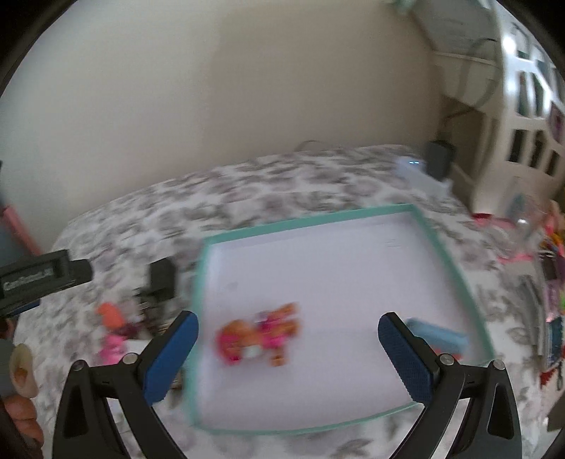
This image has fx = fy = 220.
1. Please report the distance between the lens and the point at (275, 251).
Looks like 0.284 metres.
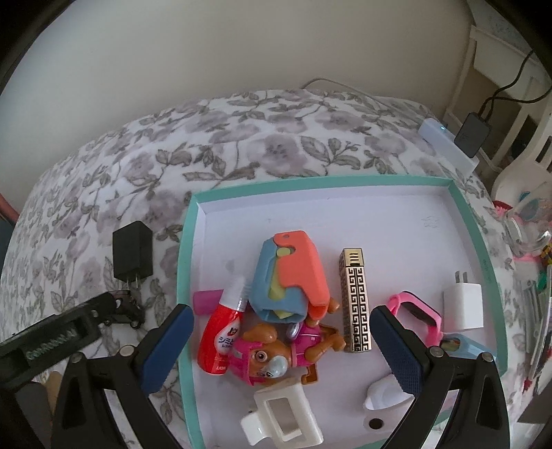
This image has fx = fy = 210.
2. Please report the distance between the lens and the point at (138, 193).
Looks like 0.228 metres.
